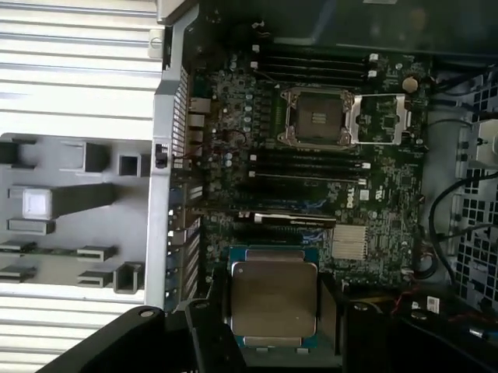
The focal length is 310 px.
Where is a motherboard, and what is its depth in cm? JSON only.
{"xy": [310, 162], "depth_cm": 39.8}
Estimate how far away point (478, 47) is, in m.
0.36
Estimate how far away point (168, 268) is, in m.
0.28
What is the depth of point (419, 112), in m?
0.40
